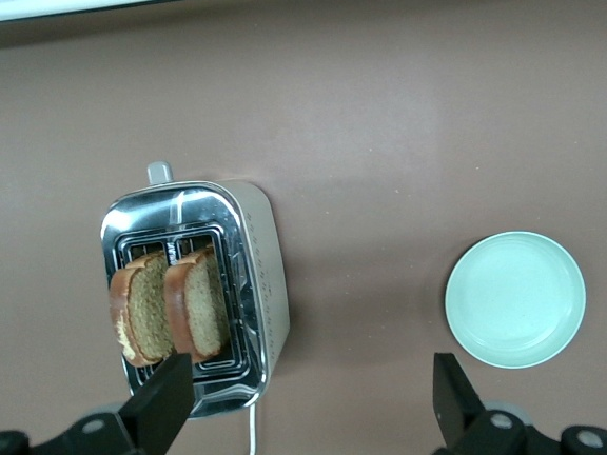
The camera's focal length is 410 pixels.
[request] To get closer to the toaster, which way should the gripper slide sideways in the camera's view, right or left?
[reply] Left.
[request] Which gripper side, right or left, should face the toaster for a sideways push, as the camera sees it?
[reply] Left.
